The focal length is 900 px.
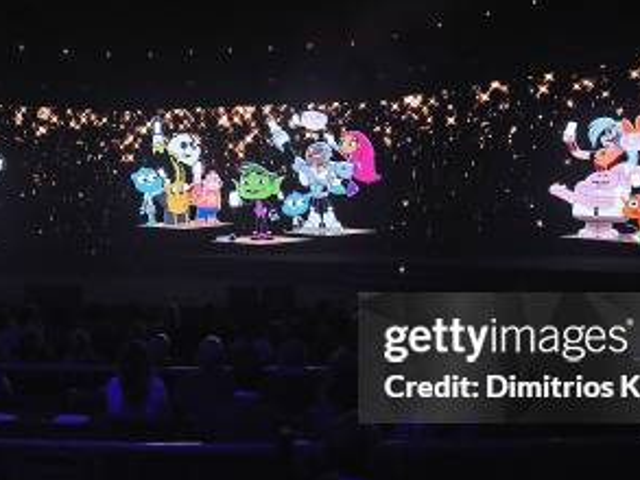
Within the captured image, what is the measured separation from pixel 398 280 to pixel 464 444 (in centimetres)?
957

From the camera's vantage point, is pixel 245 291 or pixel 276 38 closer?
pixel 245 291

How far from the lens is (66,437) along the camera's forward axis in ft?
13.0

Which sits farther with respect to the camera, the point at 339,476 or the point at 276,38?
the point at 276,38

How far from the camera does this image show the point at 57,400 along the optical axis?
5.23 m

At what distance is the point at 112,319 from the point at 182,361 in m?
1.56

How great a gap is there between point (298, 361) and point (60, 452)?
2701 millimetres

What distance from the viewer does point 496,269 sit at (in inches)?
481

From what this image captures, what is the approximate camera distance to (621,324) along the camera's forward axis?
6.82m

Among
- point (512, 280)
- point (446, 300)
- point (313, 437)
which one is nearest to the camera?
point (313, 437)

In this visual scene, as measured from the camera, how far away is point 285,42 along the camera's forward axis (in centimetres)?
1517

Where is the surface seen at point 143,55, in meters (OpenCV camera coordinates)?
(-3.16, -3.30, 15.84)

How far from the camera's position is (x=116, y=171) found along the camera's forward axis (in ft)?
55.1

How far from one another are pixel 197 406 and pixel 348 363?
4.69ft

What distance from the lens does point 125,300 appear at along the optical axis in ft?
41.6

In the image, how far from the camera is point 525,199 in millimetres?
13990

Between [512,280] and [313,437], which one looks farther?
[512,280]

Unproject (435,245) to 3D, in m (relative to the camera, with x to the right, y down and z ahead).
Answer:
(1.86, 0.08, 14.91)

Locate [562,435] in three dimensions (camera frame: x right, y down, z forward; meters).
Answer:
(1.23, 1.00, 4.78)

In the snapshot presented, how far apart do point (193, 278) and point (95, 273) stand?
1.70 metres

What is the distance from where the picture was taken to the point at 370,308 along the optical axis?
572 centimetres

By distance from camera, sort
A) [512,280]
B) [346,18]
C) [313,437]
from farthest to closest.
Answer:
[346,18], [512,280], [313,437]

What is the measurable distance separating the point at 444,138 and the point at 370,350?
1024 cm
